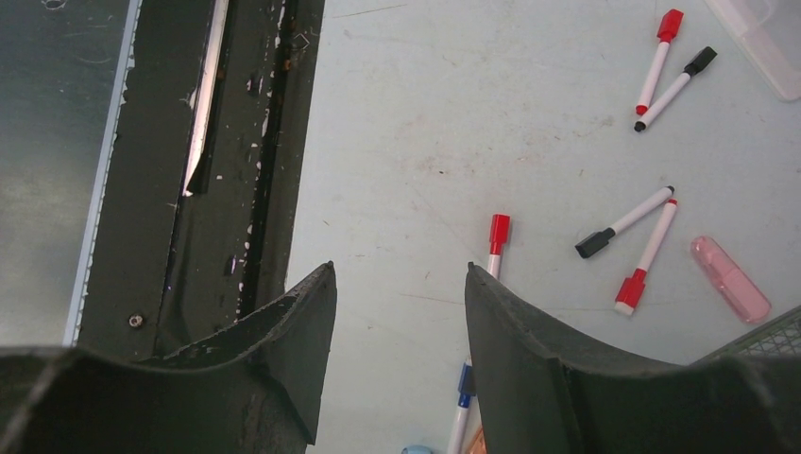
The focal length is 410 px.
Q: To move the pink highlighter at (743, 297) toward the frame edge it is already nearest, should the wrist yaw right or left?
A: Left.
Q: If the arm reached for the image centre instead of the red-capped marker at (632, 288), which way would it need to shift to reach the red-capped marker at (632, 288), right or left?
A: Right.
